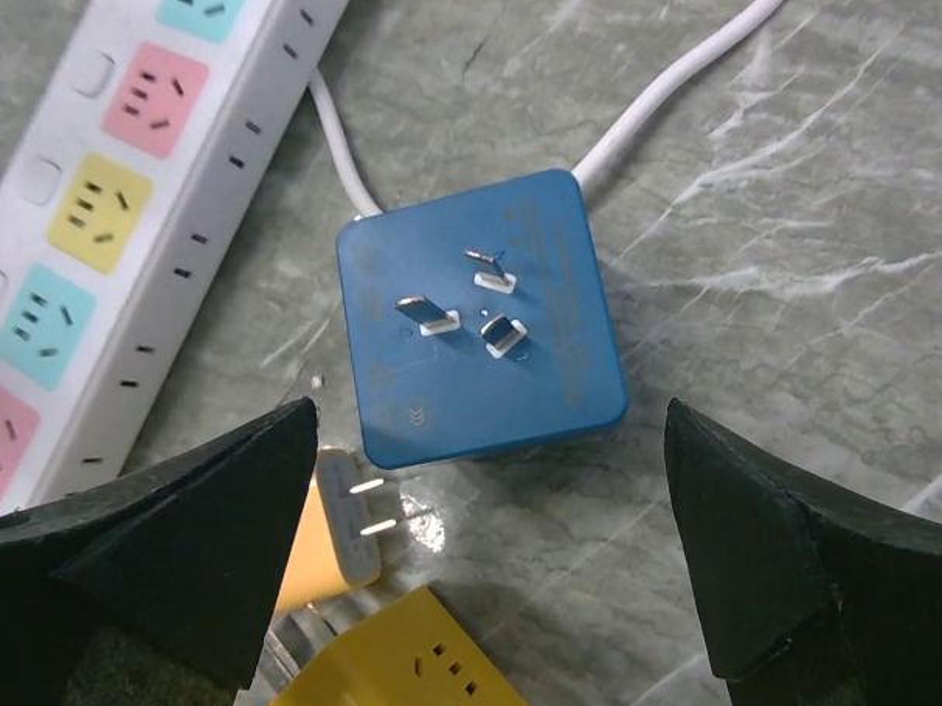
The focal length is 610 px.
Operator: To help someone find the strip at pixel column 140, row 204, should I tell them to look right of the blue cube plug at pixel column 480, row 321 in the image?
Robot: no
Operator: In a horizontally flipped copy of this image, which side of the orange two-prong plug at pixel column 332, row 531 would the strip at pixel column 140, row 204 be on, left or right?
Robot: right
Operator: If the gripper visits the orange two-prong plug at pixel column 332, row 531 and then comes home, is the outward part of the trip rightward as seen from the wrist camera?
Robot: no
